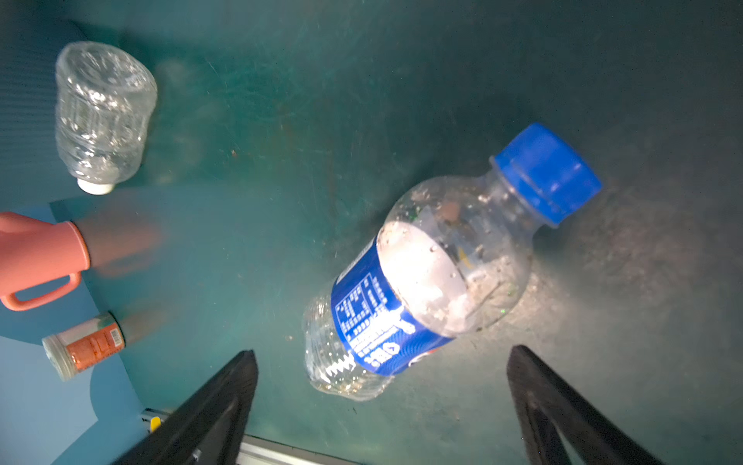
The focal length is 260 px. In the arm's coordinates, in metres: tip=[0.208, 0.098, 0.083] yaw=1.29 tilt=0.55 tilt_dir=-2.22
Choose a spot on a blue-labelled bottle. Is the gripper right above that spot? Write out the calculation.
Blue-labelled bottle: at (422, 290)
Going straight down, the gripper lands at: (388, 335)
Offset right in the image ≈ 0.012 m
Offset up in the image ≈ 0.022 m
Image right, in the arm's axes = (cos(yaw), sin(yaw)) = (cos(1.29), sin(1.29)) = (0.277, 0.961)
Image up, in the arm's axes = (-sin(yaw), cos(yaw)) = (-0.961, 0.277)
Move = offset right × image right + offset up × image up = 0.012 × (0.277, 0.961) + 0.022 × (-0.961, 0.277) = (-0.018, 0.018) m
Goal = tip + move = (0.208, 0.098) + (-0.018, 0.018) = (0.190, 0.116) m
Length of the move = √((-0.018)² + 0.018²) = 0.025 m
Lined up (within 0.02 m)? 0.025 ≥ 0.02, so no
